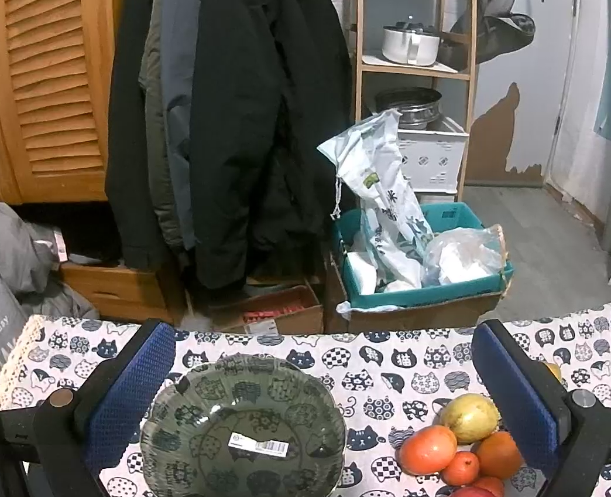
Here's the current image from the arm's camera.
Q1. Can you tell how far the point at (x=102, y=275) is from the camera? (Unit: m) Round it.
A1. 0.88

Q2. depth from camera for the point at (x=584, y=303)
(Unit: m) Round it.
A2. 1.03

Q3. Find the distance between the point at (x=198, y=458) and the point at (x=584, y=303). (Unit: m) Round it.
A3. 1.34

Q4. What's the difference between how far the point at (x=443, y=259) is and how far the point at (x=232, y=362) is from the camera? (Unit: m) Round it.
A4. 0.21

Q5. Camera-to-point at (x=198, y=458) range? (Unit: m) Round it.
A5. 0.39

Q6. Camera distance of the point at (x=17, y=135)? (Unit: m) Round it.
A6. 0.64

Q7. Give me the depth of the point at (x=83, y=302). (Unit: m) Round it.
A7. 0.91

